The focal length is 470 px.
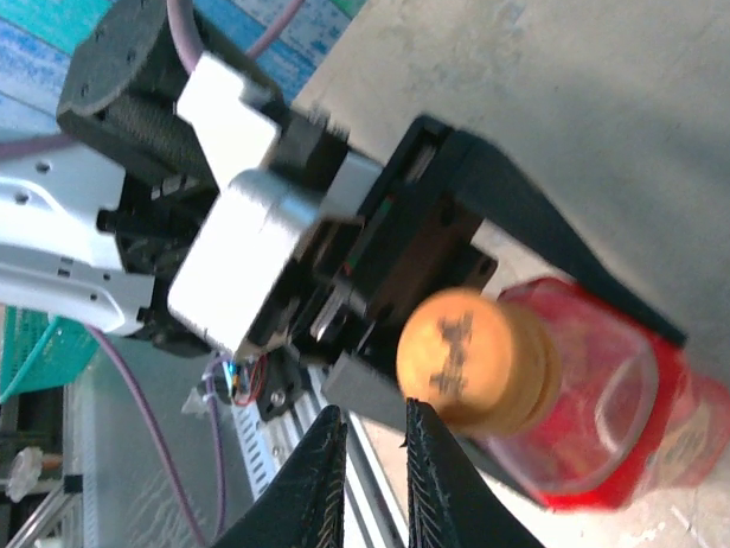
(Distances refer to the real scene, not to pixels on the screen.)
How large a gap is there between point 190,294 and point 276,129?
0.044 metres

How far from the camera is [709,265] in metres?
0.257

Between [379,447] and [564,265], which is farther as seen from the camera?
[379,447]

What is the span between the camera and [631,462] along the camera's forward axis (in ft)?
0.371

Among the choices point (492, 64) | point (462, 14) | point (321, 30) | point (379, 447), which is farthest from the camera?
point (321, 30)

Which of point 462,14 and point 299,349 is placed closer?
point 299,349

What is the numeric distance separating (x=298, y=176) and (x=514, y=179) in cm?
6.8

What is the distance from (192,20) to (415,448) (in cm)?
12.7

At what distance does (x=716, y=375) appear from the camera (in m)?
0.242

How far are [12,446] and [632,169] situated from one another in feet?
9.661

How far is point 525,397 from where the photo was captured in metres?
0.088

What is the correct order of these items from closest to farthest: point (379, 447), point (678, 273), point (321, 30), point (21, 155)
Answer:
point (21, 155), point (678, 273), point (379, 447), point (321, 30)

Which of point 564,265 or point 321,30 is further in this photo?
point 321,30

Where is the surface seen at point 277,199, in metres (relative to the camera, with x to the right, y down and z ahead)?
(-0.019, -0.016, 0.102)

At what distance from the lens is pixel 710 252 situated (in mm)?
258

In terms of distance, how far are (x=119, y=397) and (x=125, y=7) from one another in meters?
0.690

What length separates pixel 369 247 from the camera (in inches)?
6.22

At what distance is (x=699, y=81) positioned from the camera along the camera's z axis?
0.285 metres

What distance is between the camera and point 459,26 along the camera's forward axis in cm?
44.2

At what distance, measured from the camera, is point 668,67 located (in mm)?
300

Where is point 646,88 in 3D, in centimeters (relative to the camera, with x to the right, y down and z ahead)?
(18.9, -12.5, 30.6)

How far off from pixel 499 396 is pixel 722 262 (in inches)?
9.50

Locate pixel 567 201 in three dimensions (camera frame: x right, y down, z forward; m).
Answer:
(0.142, -0.051, 0.323)
